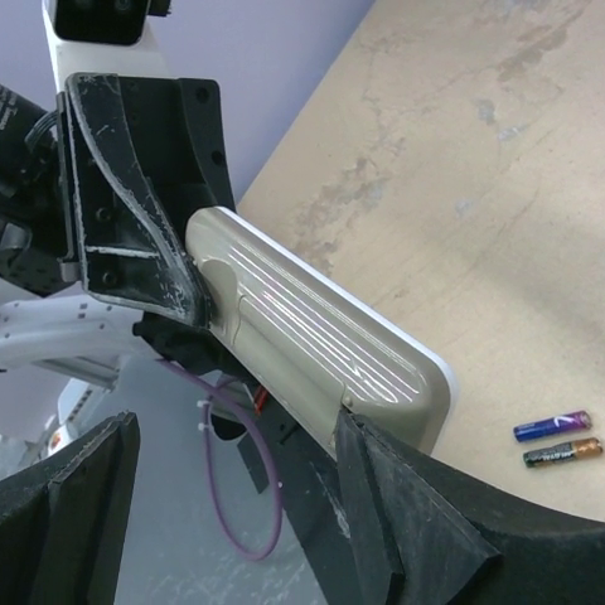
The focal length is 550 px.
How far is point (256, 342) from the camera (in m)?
0.190
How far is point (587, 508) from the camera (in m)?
0.309
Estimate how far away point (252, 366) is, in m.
0.196
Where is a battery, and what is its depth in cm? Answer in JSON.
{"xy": [585, 448], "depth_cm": 31.4}
